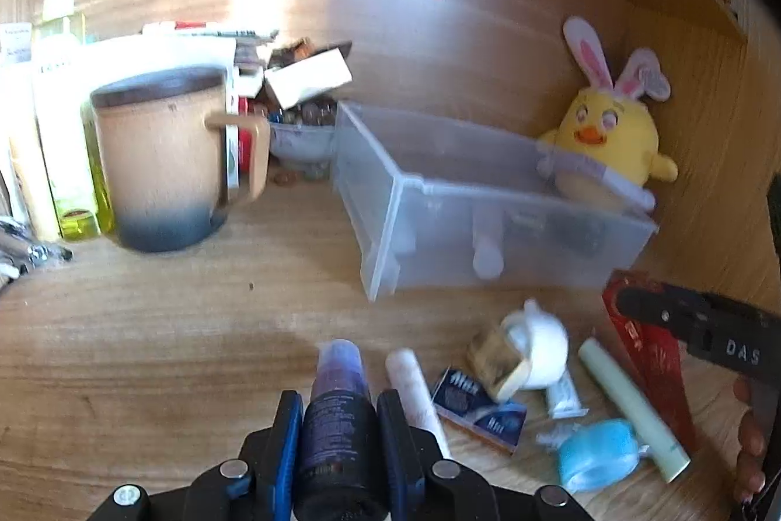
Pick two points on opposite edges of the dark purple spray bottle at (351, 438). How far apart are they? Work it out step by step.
Real size ≈ 2.2 cm
Edges: (300, 438), (380, 438)
Apparent size = 380 - 300 = 80 px
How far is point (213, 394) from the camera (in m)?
0.154
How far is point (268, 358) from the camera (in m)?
0.172
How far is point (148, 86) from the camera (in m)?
0.141
